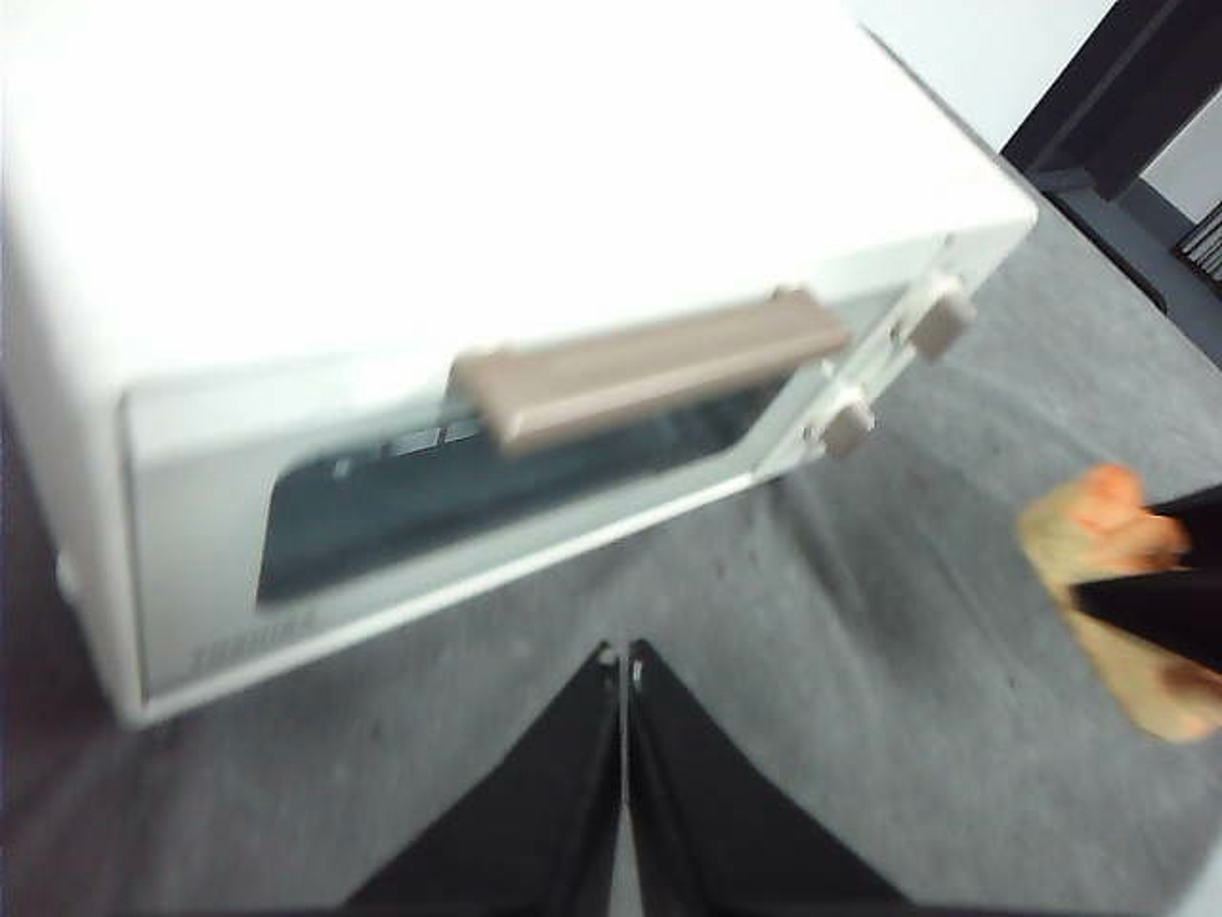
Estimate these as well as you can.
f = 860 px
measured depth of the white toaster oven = 19.4 centimetres.
